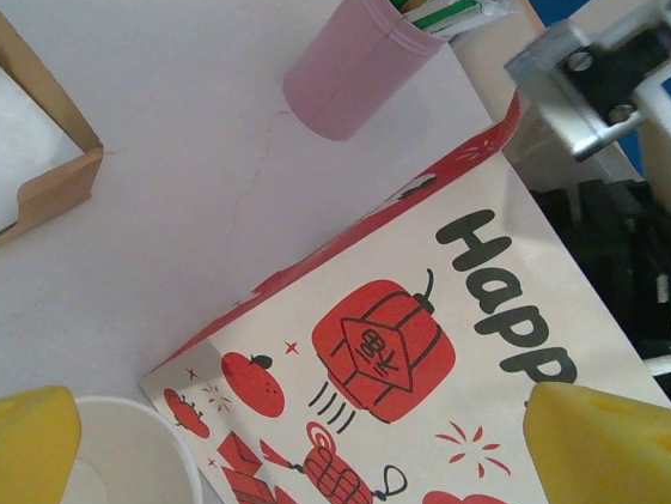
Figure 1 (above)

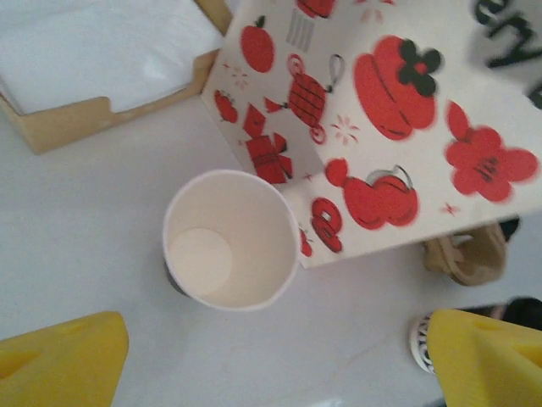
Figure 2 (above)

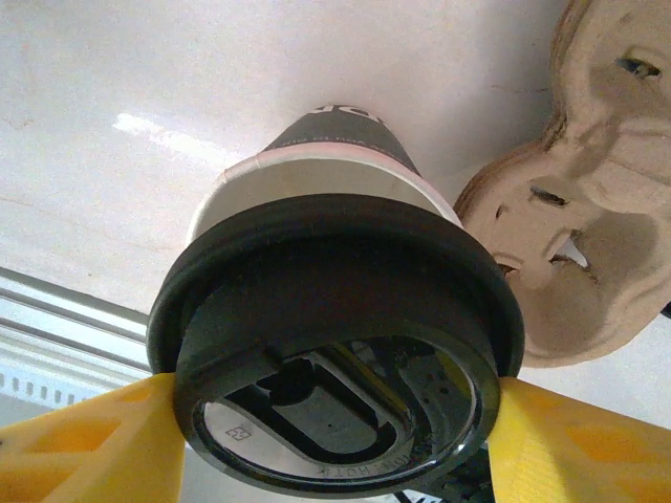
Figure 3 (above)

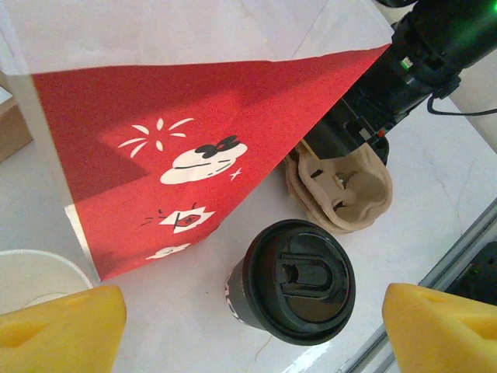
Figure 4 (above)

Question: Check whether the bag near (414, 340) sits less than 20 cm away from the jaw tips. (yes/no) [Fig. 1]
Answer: Yes.

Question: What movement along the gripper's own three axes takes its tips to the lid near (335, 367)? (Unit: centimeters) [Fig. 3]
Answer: 0.1 to the left, 1.7 up and 0.9 back

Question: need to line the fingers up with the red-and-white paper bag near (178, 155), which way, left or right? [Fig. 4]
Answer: left

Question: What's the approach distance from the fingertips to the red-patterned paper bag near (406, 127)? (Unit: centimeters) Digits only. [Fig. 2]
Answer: 12.0

